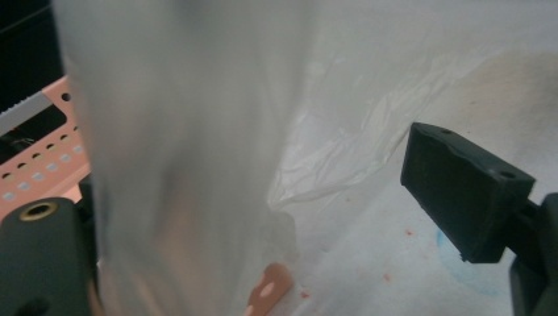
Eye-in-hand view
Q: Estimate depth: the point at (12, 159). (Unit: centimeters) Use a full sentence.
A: The point at (12, 159) has a depth from the camera of 27.4 cm.
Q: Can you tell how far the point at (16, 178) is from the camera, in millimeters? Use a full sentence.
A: The camera is separated from the point at (16, 178) by 279 mm.
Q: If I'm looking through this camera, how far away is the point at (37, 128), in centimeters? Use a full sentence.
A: The camera sees the point at (37, 128) at a depth of 155.9 cm.
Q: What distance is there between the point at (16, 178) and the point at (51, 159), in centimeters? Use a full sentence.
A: The vector from the point at (16, 178) to the point at (51, 159) has a length of 3.4 cm.
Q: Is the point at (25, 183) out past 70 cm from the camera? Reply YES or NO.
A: NO.
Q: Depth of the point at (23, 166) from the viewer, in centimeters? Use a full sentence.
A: Seen from the camera, the point at (23, 166) lies at a depth of 28.0 cm.
